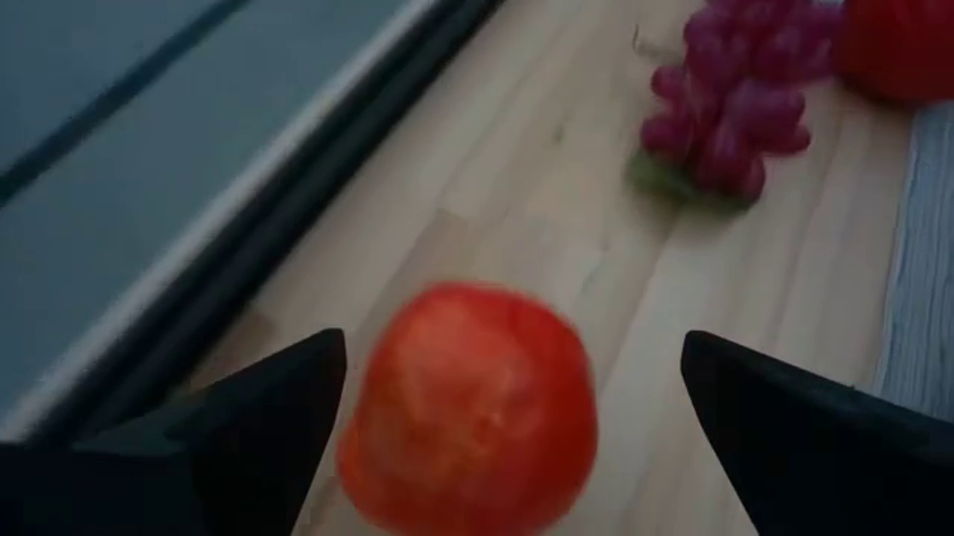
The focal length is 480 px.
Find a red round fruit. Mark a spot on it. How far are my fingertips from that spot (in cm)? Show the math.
Where the fingertips would meet: pixel (525, 356), depth: about 11.0 cm
Red round fruit: pixel (468, 445), depth: about 10.8 cm
Ahead = object depth - fingertip depth = 10.8 - 11.0 = -0.2 cm
Right of the fingertips: about -1.3 cm
Down from the fingertips: about 2.0 cm
Distance = sqrt(ahead^2 + right^2 + down^2) = sqrt((-0.2)^2 + (-1.3)^2 + 2.0^2) = 2.4 cm
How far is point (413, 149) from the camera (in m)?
0.220
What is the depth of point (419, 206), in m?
0.209
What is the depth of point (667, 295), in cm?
20.1
